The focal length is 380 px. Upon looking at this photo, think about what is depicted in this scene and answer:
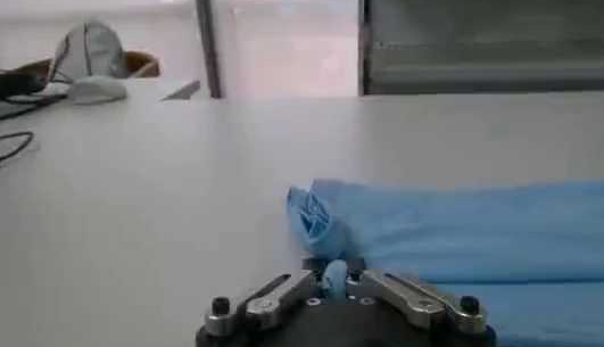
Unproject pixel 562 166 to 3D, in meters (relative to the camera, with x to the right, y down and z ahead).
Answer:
(0.236, -0.006, 0.332)

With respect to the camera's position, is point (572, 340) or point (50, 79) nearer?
point (572, 340)

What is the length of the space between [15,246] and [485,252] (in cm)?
32.7

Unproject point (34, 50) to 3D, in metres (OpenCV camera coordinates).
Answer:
(-1.339, -0.615, 1.895)

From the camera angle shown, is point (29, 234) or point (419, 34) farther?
point (419, 34)

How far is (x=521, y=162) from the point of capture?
34.4 cm

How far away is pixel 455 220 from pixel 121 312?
0.736ft

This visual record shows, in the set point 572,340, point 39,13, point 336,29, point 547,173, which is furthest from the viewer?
point 39,13

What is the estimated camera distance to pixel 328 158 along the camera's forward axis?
38.2 cm

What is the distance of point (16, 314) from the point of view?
21.3 cm

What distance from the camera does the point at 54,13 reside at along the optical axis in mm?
1792

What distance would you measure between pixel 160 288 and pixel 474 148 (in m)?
0.32

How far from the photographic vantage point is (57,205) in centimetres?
32.9

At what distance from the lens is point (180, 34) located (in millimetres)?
1748

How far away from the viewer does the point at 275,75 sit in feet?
5.71

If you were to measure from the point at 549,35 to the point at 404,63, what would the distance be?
621 mm

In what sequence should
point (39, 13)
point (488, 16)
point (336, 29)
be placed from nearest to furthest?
point (488, 16) → point (336, 29) → point (39, 13)

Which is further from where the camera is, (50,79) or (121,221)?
(50,79)

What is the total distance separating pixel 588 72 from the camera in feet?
3.26

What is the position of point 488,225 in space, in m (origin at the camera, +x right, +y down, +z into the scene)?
(0.131, 0.037, 0.259)

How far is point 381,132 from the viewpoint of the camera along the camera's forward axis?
44.1 cm

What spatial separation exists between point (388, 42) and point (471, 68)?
16.85 inches

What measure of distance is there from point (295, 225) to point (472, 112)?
1.112 feet
